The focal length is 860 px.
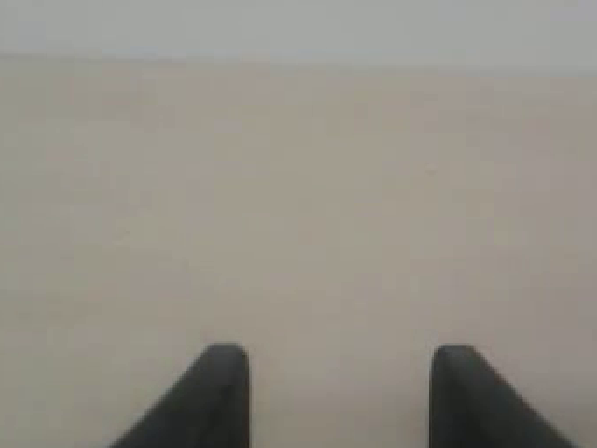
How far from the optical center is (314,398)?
0.38 metres

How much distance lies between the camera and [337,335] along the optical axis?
419mm

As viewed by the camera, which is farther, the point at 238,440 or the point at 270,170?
the point at 270,170

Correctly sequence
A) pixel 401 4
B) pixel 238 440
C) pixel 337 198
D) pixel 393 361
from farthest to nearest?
1. pixel 401 4
2. pixel 337 198
3. pixel 393 361
4. pixel 238 440

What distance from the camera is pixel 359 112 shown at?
0.62m

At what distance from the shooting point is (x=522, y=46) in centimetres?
67.2

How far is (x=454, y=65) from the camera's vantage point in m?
0.68

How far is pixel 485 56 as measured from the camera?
677 millimetres

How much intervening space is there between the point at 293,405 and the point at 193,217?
15.7 centimetres

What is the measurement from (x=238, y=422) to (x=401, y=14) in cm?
58.4

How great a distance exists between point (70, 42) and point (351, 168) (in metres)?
0.26

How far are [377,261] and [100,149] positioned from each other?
0.670 ft

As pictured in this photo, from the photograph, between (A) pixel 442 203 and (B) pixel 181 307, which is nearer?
(B) pixel 181 307

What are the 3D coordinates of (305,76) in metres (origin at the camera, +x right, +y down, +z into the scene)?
(0.006, -0.116, 0.670)

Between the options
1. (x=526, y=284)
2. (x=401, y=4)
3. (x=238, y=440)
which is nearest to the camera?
(x=238, y=440)

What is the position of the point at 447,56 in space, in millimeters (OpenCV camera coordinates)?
(118, -133, 677)

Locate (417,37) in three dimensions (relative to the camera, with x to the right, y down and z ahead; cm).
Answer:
(9.3, -14.6, 66.8)

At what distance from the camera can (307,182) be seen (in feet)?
1.76

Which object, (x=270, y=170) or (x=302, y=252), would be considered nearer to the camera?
(x=302, y=252)

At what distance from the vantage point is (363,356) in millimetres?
406

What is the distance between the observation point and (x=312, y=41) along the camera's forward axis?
66.8cm

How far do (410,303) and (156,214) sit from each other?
0.16m

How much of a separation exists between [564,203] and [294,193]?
0.17 m
